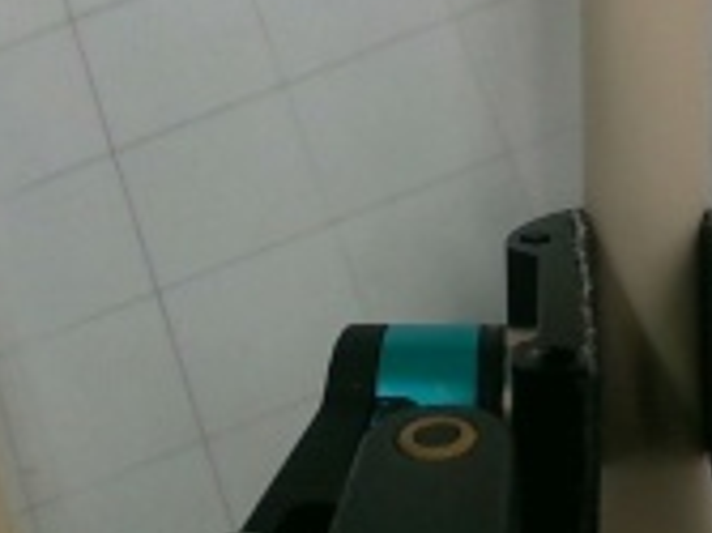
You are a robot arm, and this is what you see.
Query: Tell me the distance between the camera and the surface at (x=475, y=394).
Result: 3.1 inches
Query: Tell me the distance between the camera and the surface at (x=373, y=14).
Result: 4.8 inches
Query: How far away does the surface at (x=390, y=445) sit from the point where this was shot?
Result: 2.6 inches
Query: Any idea how far the surface at (x=189, y=275) is from the surface at (x=330, y=172)?
Result: 0.9 inches
